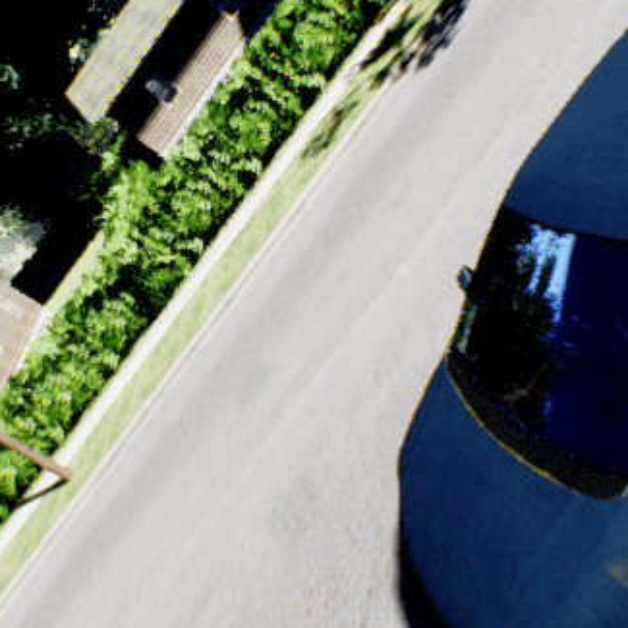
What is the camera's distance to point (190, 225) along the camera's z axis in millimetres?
14774

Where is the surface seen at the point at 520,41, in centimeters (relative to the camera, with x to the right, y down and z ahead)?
(268, -362, 823)

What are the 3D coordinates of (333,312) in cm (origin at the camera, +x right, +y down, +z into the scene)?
(20, -8, 831)

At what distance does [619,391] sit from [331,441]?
419 cm

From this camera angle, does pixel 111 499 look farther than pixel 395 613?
Yes

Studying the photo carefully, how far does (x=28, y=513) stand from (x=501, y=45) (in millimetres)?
14107

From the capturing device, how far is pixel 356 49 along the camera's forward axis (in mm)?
14119

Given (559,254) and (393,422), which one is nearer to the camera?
(559,254)

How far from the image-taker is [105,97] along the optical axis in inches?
1028

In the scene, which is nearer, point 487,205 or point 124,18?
point 487,205

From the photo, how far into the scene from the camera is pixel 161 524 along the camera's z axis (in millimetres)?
8939

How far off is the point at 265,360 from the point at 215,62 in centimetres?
2258

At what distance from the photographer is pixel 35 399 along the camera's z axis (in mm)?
15251

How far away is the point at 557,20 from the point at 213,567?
302 inches

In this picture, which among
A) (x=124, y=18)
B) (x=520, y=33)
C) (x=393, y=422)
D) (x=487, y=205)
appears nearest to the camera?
(x=393, y=422)

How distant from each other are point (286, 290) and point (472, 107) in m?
3.81

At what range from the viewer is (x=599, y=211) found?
3088mm

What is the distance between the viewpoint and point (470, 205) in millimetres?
7119

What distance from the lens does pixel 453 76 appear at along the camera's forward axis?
30.6 ft

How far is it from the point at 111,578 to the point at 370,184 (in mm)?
6956

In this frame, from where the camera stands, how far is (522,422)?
348cm

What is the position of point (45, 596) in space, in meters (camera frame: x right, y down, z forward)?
(-4.76, 4.87, 11.07)

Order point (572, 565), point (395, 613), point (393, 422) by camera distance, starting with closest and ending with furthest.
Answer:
point (572, 565) → point (395, 613) → point (393, 422)
